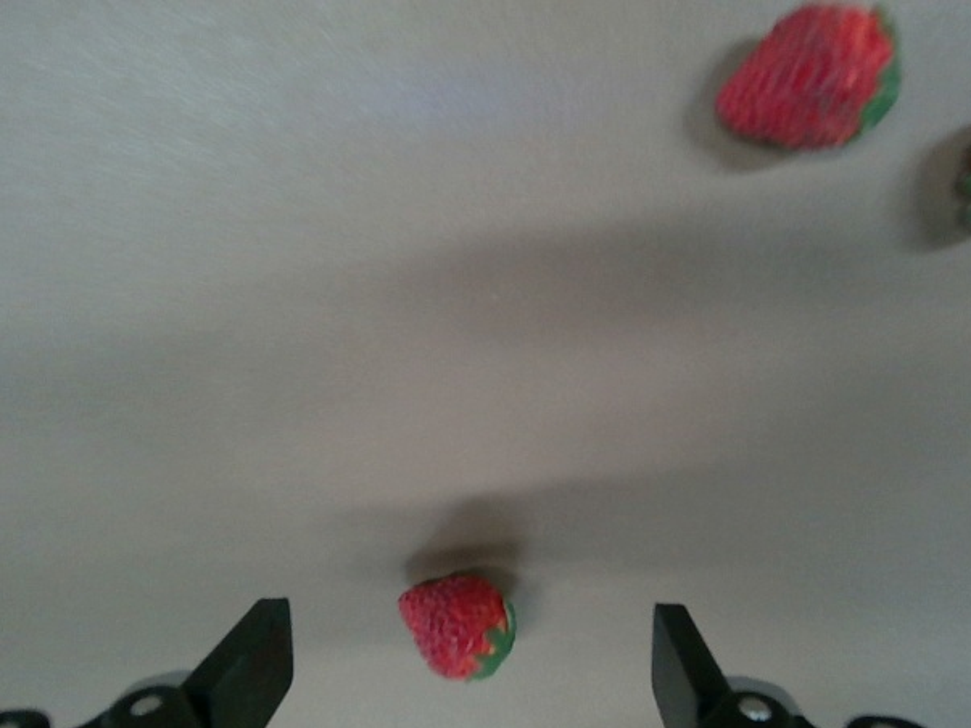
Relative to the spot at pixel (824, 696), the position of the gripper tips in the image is higher.
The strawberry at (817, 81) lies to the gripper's right.
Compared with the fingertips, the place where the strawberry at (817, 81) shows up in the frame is higher.
